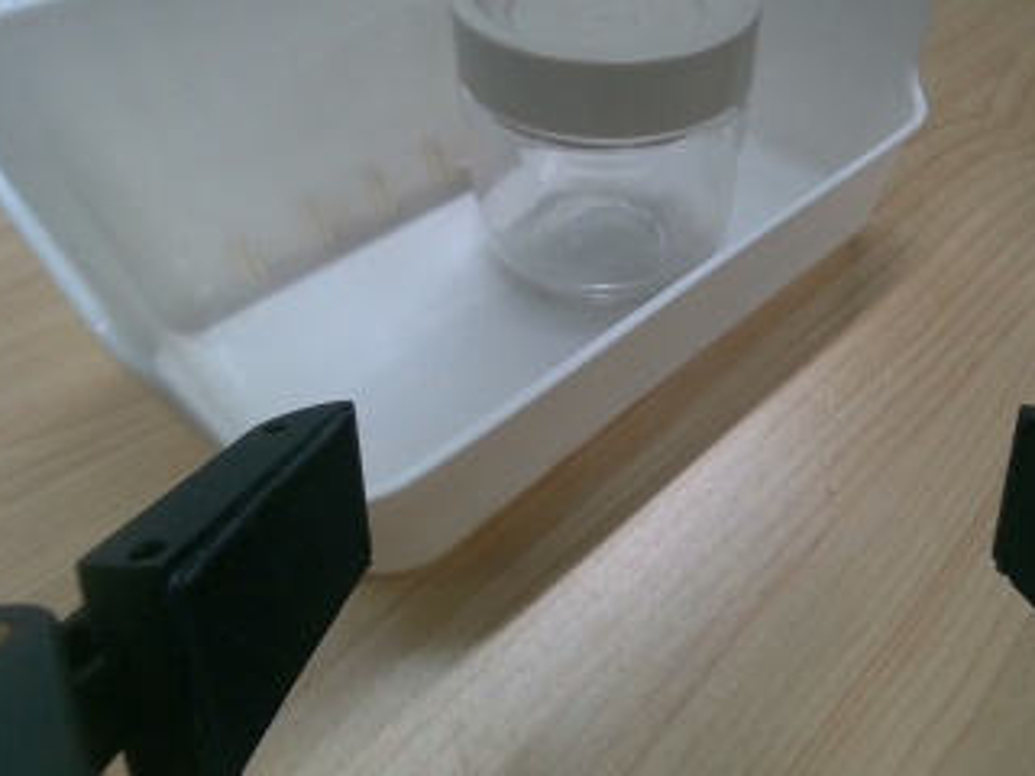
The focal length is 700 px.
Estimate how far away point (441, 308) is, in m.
0.23
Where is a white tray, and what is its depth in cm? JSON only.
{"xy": [208, 140], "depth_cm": 19.9}
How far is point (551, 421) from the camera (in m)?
0.16
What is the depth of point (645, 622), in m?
0.17
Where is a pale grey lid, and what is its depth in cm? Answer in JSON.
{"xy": [590, 69], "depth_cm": 15.1}
